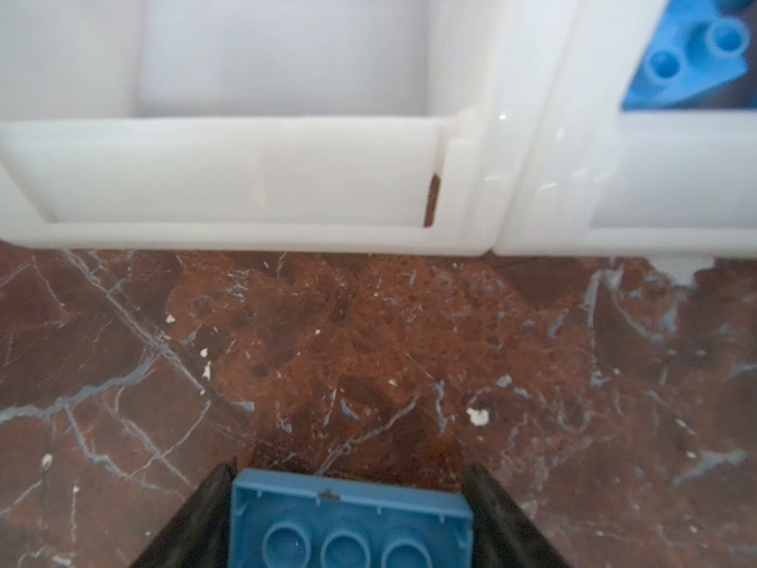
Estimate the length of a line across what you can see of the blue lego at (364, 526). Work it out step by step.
True span ~ 6.0 cm
Opposite edges: (230, 526), (471, 526)
Span in pixels = 471 - 230 = 241 px
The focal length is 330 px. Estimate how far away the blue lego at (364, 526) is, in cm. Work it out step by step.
Distance = focal length * true span / span in pixels = 330 * 6.0 / 241 = 8.2 cm
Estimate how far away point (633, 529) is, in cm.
9.6
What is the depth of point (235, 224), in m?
0.076
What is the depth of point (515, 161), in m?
0.060
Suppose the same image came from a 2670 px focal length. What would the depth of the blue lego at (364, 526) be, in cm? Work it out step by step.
Distance = focal length * true span / span in pixels = 2670 * 6.0 / 241 = 66.5 cm
